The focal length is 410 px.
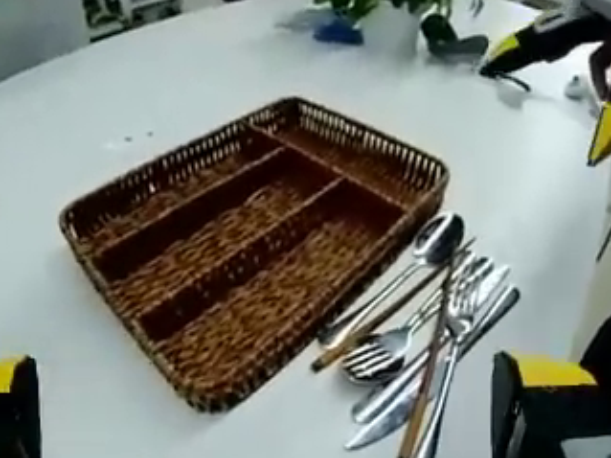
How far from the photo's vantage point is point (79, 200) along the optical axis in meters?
0.368

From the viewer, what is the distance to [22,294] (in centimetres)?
33.4

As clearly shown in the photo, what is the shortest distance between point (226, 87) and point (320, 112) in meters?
0.239

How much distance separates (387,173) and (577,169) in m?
0.331

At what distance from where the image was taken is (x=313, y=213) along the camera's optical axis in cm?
40.2

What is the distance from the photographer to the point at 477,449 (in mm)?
259

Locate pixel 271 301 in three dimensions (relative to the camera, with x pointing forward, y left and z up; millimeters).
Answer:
(351, 29, -64)

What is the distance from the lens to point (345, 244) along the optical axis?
1.326ft

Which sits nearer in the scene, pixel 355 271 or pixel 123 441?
pixel 123 441

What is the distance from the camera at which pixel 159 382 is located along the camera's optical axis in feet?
0.955

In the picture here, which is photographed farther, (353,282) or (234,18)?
(234,18)

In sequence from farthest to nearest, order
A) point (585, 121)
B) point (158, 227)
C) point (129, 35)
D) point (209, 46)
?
point (129, 35)
point (209, 46)
point (585, 121)
point (158, 227)

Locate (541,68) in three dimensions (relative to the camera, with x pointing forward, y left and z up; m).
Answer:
(0.840, -0.611, 0.379)

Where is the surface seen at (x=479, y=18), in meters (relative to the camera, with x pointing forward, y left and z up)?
(1.158, -0.622, 0.690)

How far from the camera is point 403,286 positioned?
1.223ft

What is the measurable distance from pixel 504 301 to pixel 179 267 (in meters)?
0.317

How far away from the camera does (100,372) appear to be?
0.949 ft

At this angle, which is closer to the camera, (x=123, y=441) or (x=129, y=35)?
(x=123, y=441)

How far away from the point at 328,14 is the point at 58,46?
0.739m

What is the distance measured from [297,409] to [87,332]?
19.4cm

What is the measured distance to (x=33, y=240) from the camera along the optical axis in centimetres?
38.7

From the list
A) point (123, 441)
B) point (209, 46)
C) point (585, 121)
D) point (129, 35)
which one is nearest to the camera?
point (123, 441)

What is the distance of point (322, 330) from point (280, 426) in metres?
0.089
